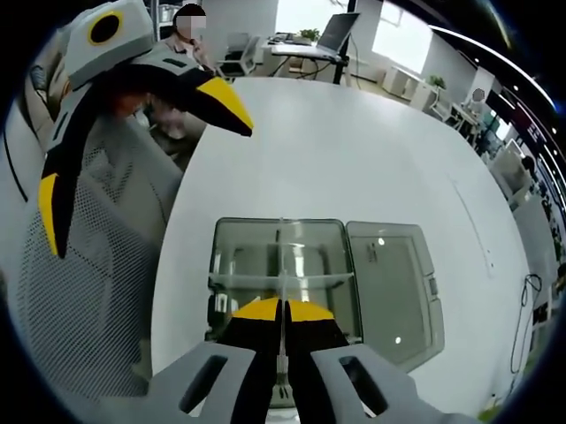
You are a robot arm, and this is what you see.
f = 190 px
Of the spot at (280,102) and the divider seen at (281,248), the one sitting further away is the spot at (280,102).
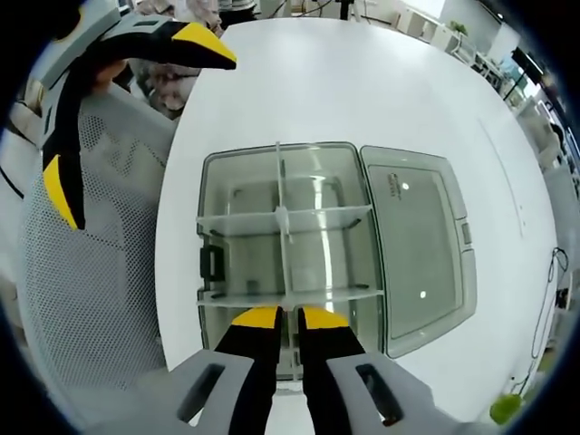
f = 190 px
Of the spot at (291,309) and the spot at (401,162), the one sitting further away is the spot at (401,162).
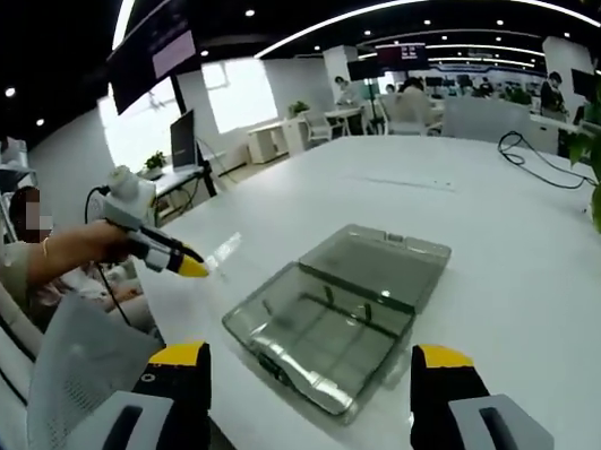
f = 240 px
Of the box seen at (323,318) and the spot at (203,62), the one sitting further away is the spot at (203,62).
